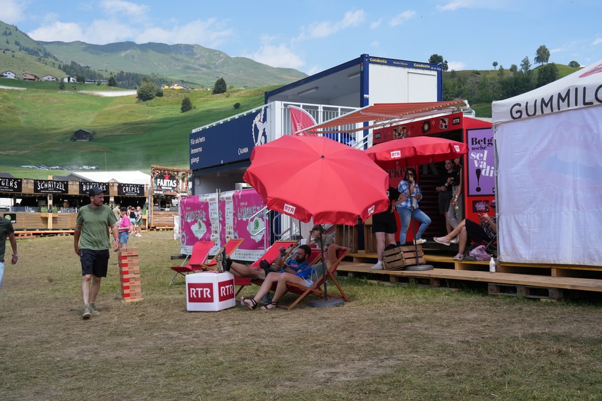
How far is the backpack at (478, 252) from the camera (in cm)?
903.1
